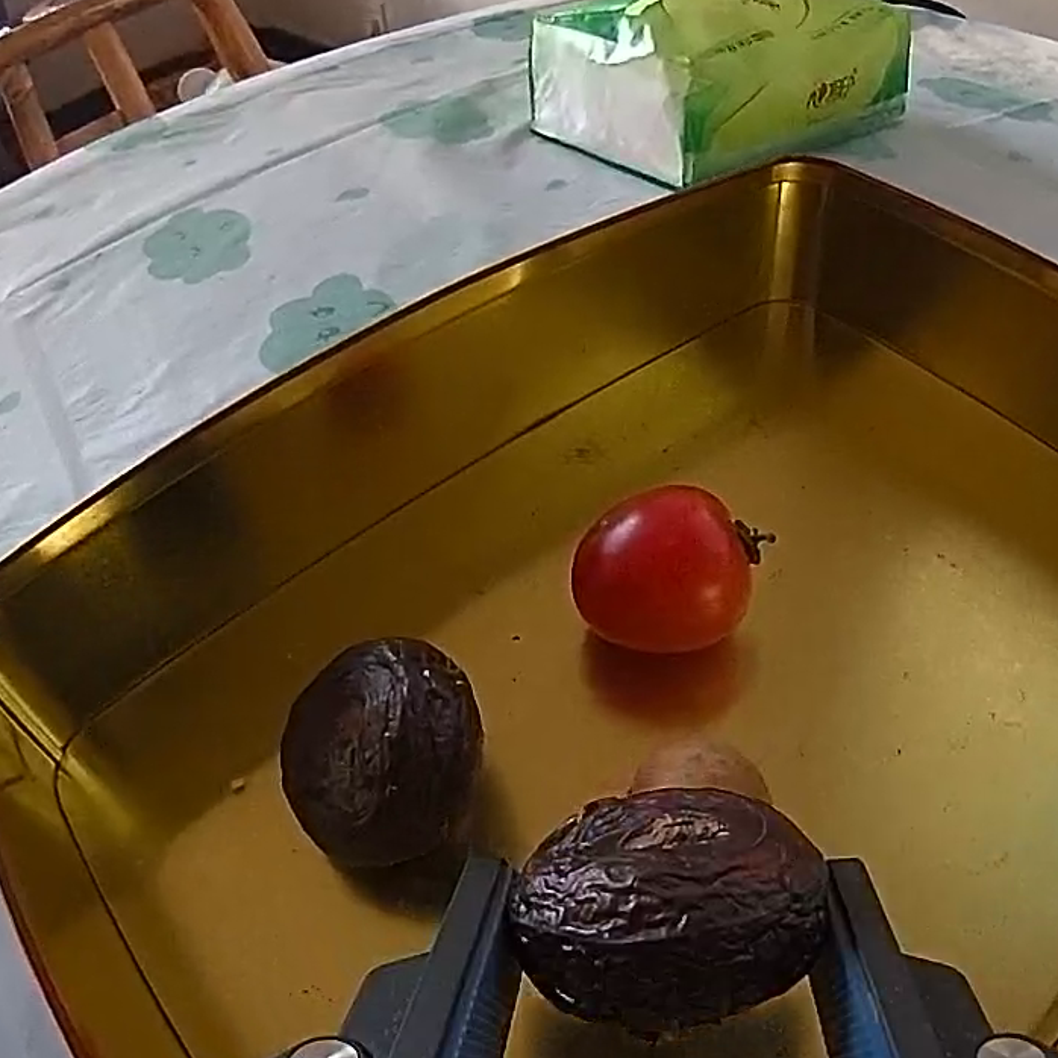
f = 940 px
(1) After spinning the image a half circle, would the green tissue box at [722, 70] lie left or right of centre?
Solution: left
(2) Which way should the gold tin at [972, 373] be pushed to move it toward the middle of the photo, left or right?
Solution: left
